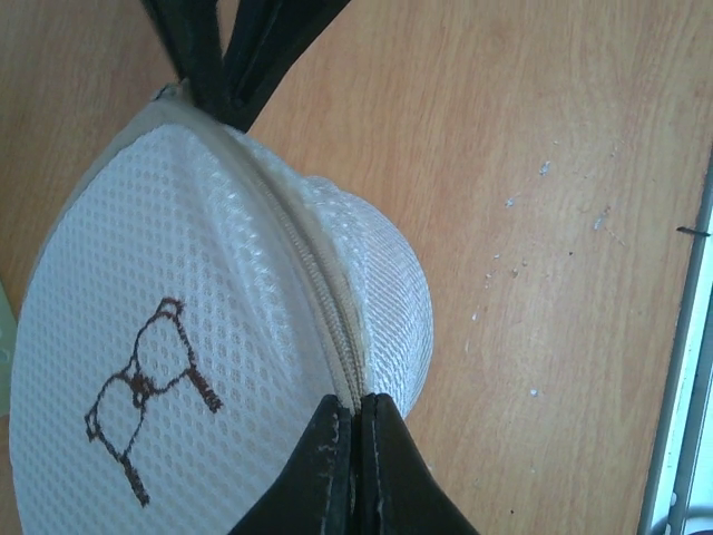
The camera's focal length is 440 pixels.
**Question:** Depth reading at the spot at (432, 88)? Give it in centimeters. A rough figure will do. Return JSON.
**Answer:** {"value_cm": 27}

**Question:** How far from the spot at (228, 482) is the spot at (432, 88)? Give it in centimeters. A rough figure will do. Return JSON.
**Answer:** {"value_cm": 24}

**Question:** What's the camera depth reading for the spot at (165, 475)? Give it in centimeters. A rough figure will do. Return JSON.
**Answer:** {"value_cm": 13}

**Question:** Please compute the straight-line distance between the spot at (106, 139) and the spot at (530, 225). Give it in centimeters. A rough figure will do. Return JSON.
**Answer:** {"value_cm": 27}

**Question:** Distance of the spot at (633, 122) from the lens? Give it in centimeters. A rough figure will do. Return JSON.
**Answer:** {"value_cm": 27}

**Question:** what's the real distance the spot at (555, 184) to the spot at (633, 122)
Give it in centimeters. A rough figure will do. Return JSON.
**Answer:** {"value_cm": 6}

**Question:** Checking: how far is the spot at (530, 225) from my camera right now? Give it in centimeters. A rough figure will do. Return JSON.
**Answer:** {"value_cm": 27}

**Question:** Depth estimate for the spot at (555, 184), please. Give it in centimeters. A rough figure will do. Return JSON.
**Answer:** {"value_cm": 27}

